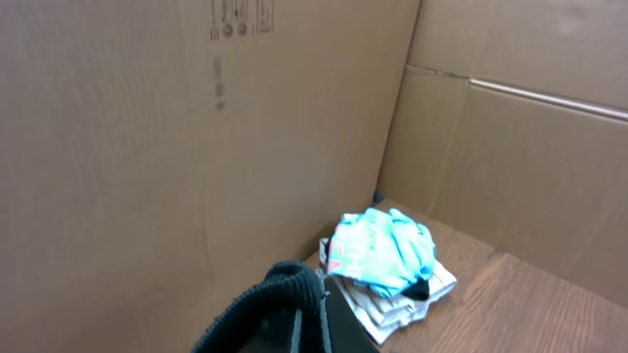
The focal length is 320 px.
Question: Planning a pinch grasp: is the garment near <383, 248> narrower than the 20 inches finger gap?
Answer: Yes.

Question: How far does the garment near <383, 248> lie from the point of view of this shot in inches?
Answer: 27.8 inches.

